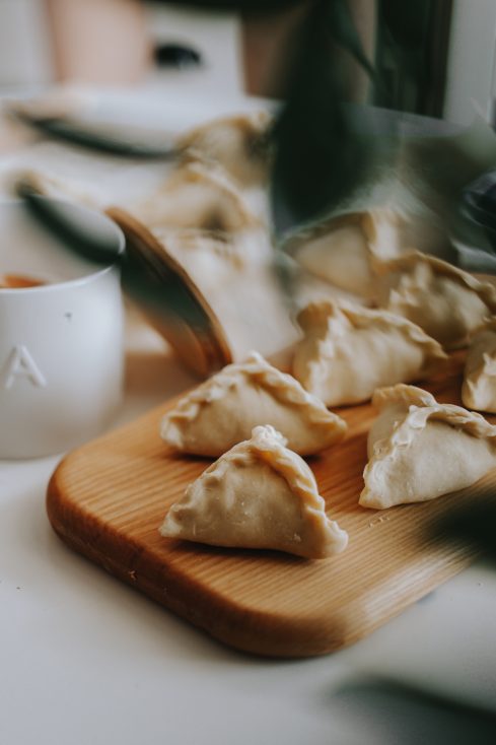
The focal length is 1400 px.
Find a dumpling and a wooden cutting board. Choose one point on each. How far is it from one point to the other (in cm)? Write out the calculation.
Dumpling: at (257, 501), depth: about 62.1 cm
Wooden cutting board: at (254, 581), depth: about 60.4 cm
Difference in the image plane: about 3.3 cm
Depth difference = 62.1 - 60.4 = 1.7 cm
Straight-line distance = sqrt(difference in the image plane^2 + depth difference^2) = sqrt(3.3^2 + 1.7^2) = 3.7 cm
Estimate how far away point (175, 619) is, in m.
0.61
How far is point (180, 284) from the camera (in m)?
0.74
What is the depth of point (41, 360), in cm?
71.0
